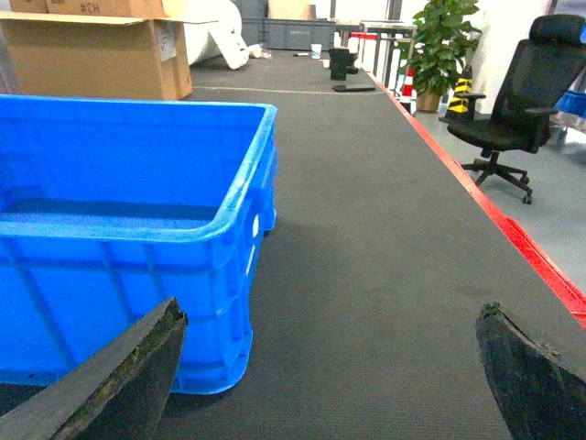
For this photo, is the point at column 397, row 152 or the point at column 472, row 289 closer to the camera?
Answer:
The point at column 472, row 289
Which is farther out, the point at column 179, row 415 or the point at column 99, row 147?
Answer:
The point at column 99, row 147
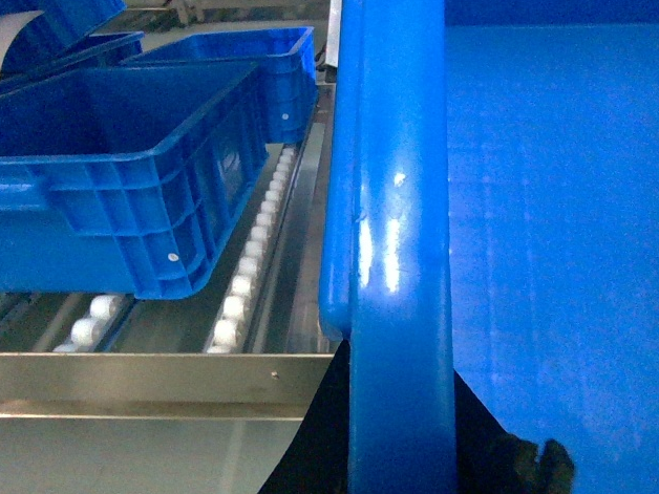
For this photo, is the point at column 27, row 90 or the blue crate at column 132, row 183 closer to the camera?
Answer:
The blue crate at column 132, row 183
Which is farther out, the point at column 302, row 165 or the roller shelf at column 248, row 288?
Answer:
The point at column 302, row 165
